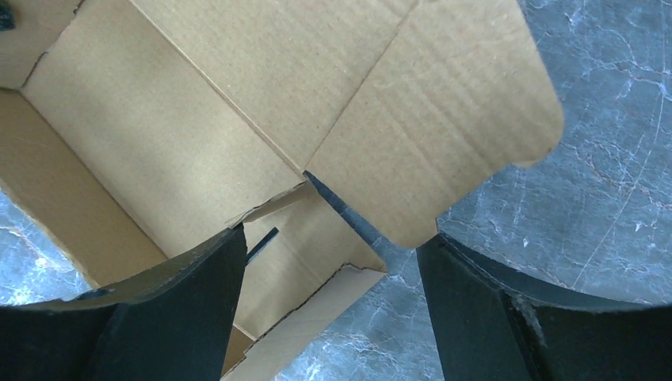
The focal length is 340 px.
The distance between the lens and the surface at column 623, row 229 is 7.0in.
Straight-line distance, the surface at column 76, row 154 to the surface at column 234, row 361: 6.0in.
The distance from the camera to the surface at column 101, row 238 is 6.9in.
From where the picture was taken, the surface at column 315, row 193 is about 7.4in away.
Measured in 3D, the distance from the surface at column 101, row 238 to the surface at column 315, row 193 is 4.4in.
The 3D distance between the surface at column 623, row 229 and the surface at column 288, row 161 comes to 7.1in.
